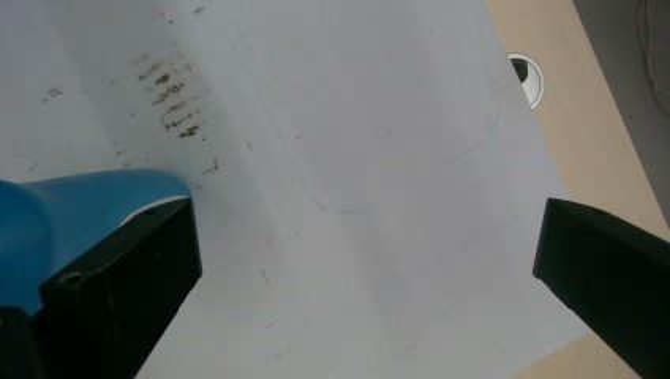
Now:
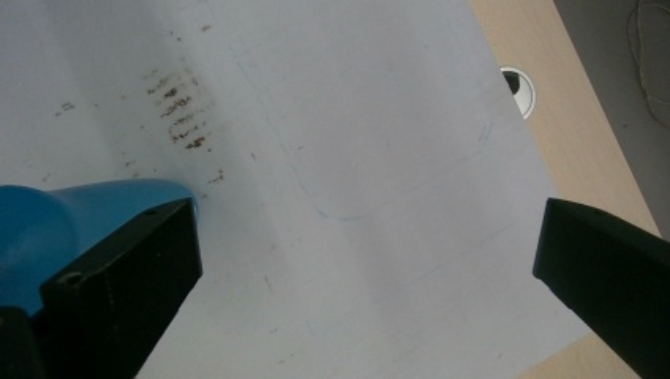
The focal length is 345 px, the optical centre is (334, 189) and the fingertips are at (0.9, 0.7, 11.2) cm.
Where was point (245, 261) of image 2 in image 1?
[242, 254]
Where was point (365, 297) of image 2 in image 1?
[364, 292]
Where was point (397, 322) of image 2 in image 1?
[397, 318]
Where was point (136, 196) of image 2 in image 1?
[126, 187]
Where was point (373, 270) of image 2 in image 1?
[373, 265]
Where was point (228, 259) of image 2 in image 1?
[224, 253]
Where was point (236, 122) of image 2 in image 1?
[231, 110]
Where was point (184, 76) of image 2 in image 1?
[177, 61]
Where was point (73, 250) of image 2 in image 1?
[48, 248]
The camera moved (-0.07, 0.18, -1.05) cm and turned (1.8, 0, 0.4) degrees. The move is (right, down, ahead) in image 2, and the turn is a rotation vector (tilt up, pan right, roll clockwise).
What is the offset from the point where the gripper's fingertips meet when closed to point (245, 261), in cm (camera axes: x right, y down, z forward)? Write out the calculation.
Match in image 1: (242, 254)
Lens distortion: small
Corrected for the turn = (242, 254) rotated by (-1.8, 0, -0.4) degrees = (242, 266)
Parallax in y = 266 − 261 = 5 px, too small to triangulate
Depth ≈ 28.5 cm
Right of the camera = (x − centre x) × depth ÷ focal length = (245 − 334) × 28.5 ÷ 345 = -7.4 cm
Down from the camera = (y − centre y) × depth ÷ focal length = (261 − 189) × 28.5 ÷ 345 = 5.9 cm
Offset = (right, down, depth) − fingertips = (-7.4, 5.9, 28.5) − (0.9, 0.7, 11.2) = (-8.3, 5.2, 17.3) cm
Is that point where the fingertips would close? no
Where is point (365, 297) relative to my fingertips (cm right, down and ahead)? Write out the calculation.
Match in image 1: (364, 292)
Lens distortion: small
Corrected for the turn = (364, 292) rotated by (-1.8, 0, -0.4) degrees = (365, 304)
Parallax in y = 304 − 297 = 7 px, too small to triangulate
Depth ≈ 29.4 cm
Right of the camera = (x − centre x) × depth ÷ focal length = (365 − 334) × 29.4 ÷ 345 = 2.6 cm
Down from the camera = (y − centre y) × depth ÷ focal length = (297 − 189) × 29.4 ÷ 345 = 9.2 cm
Offset = (right, down, depth) − fingertips = (2.6, 9.2, 29.4) − (0.9, 0.7, 11.2) = (1.7, 8.5, 18.2) cm
Is that point where the fingertips would close? no
